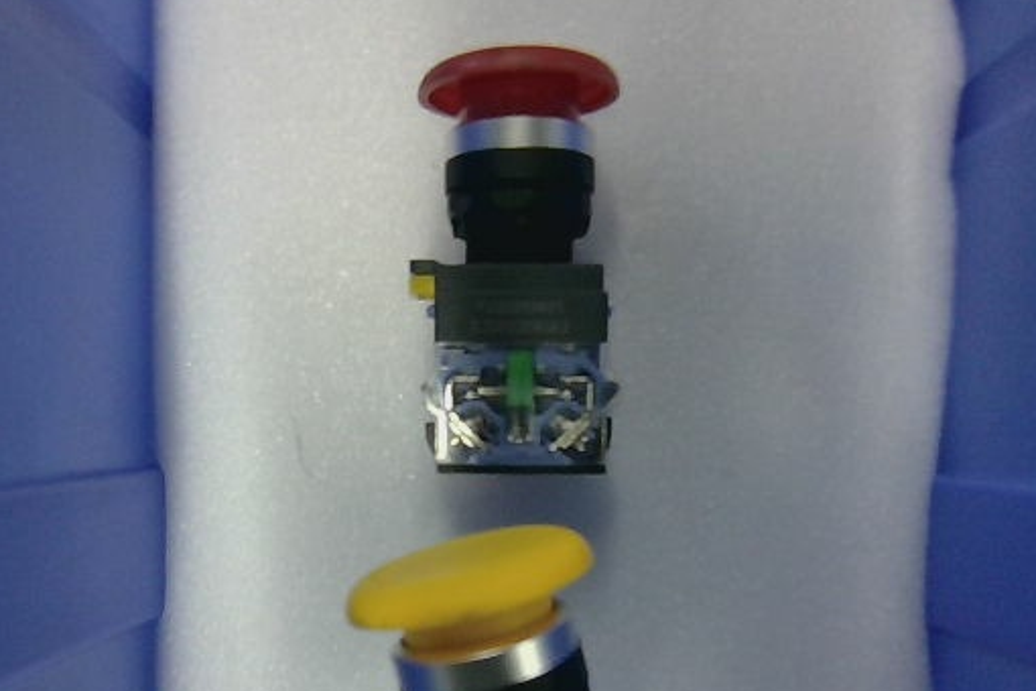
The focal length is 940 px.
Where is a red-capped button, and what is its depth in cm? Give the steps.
Position in the image: (537, 82)
Opposite edges: (421, 85), (616, 81)
Apparent span = sqrt((616 - 421)^2 + (85 - 81)^2) = 195 px
True span: about 3.6 cm
Distance from the camera = focal length * true span / apparent span = 940 * 3.6 / 195 = 17.4 cm
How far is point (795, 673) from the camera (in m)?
0.209
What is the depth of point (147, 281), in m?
0.203
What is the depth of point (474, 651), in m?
0.134
